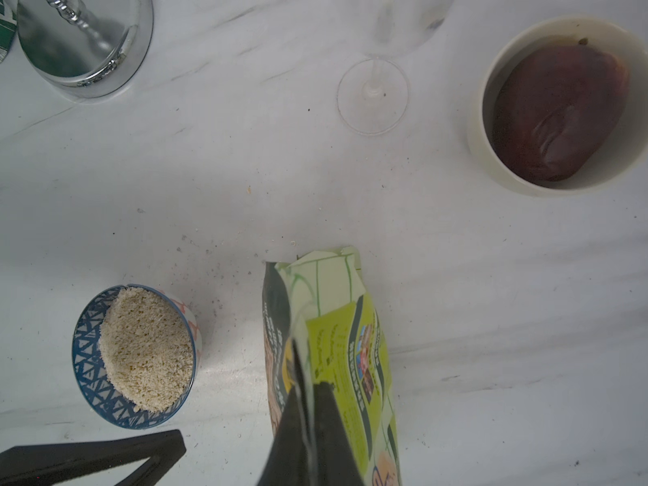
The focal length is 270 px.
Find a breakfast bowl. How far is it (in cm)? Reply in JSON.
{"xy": [114, 407], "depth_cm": 24.5}
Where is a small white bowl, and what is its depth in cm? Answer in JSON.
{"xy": [625, 147], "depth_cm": 18.8}
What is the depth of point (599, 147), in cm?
18.9
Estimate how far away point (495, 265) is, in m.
0.248
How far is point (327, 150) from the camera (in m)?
0.269
